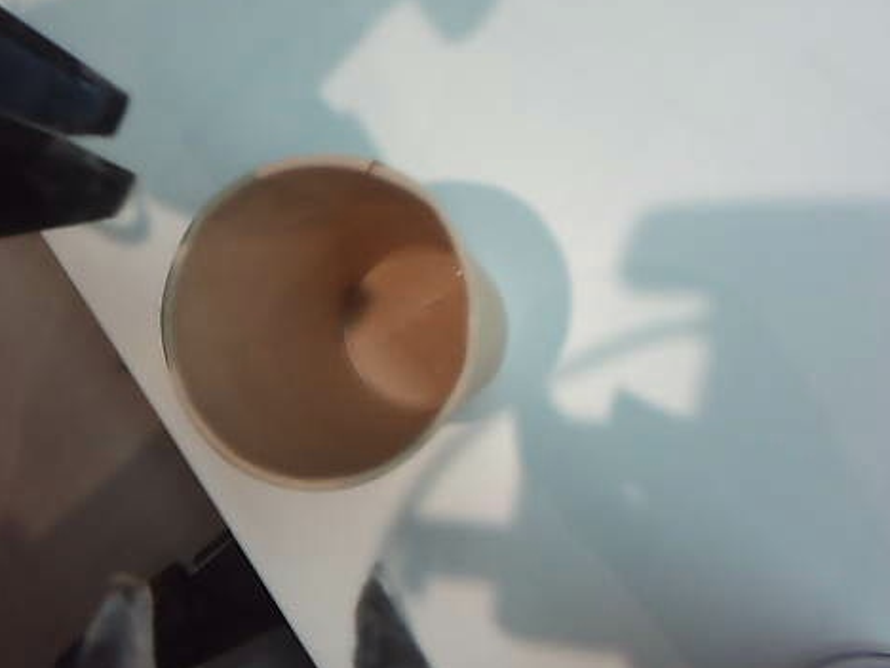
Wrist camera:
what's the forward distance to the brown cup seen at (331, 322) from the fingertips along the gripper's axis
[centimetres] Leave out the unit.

16.5

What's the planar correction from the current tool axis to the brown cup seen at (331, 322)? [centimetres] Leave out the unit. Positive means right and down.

[0.3, 8.6]

